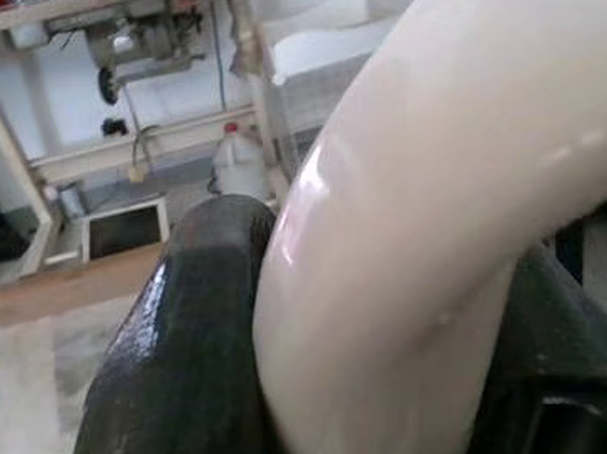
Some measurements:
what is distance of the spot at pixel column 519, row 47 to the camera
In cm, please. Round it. 6 cm
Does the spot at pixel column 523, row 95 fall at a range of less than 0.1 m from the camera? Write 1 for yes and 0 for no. 1
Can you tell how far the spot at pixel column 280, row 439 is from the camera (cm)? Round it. 6 cm
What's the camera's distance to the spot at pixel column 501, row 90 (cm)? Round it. 6 cm
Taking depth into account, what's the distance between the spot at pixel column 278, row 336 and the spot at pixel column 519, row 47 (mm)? 34 mm
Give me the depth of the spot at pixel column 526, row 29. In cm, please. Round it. 6 cm
